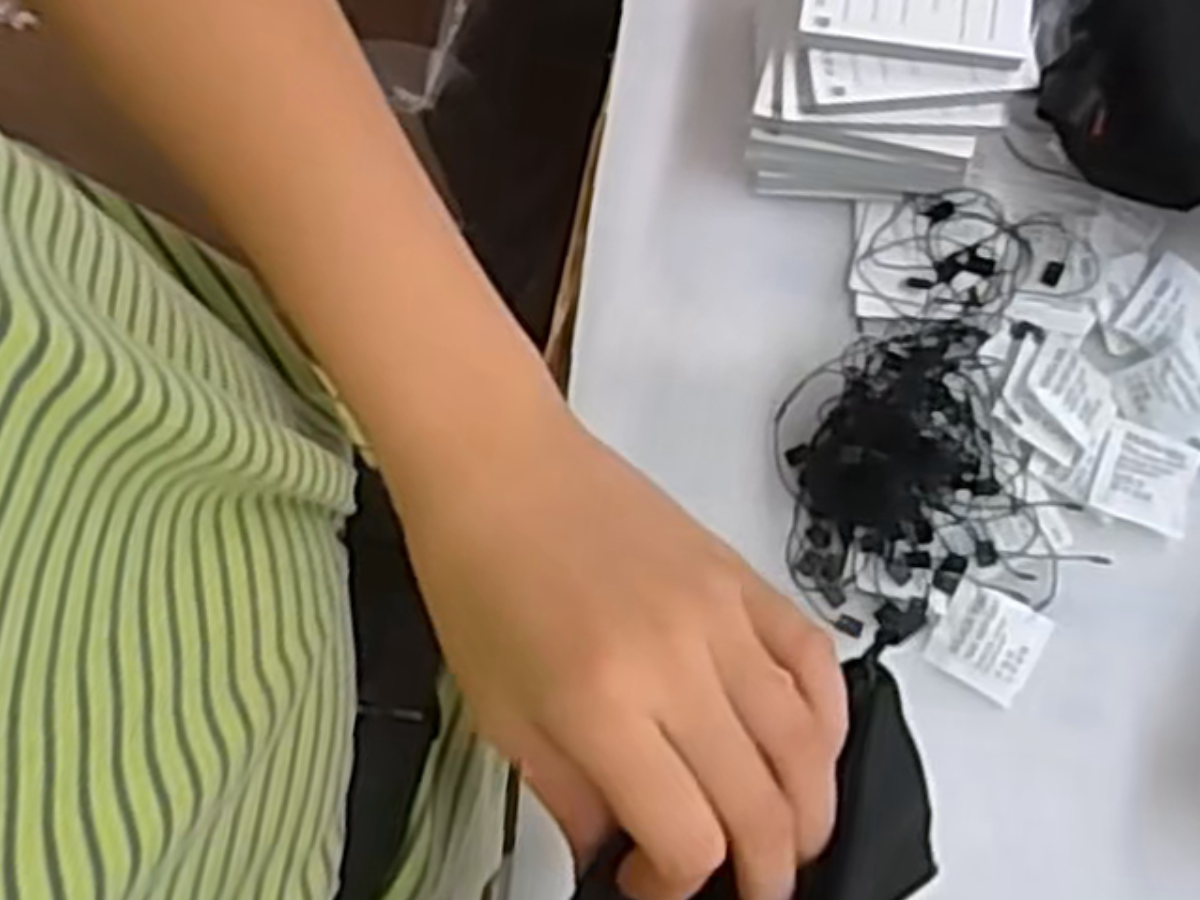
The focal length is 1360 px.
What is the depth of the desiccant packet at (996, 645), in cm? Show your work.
Edge pixels: (938, 613), (1035, 669)
True span ≈ 4.4 cm
Span in pixels = sqrt((1035 - 938)^2 + (669 - 613)^2) = 112 px
Distance = focal length * true span / span in pixels = 1360 * 4.4 / 112 = 53.4 cm
